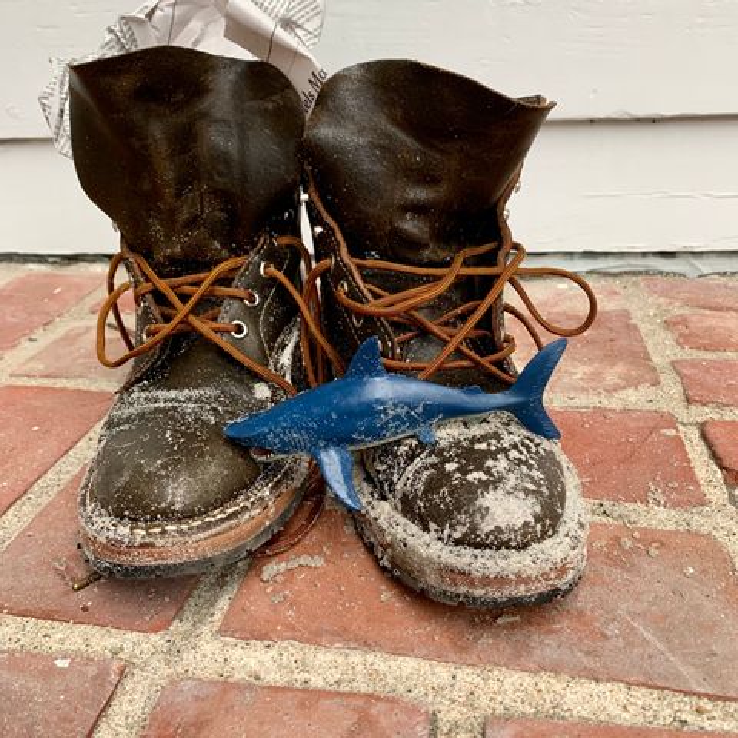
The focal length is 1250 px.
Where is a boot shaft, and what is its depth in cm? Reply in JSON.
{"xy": [414, 202], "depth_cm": 62.1}
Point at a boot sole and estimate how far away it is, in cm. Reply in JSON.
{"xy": [469, 563], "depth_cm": 56.4}
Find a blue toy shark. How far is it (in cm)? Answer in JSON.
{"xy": [383, 414], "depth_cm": 59.2}
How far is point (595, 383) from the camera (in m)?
0.796
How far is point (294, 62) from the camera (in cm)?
69.2
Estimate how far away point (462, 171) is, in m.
0.614
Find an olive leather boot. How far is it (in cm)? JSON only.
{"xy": [442, 328], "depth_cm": 63.7}
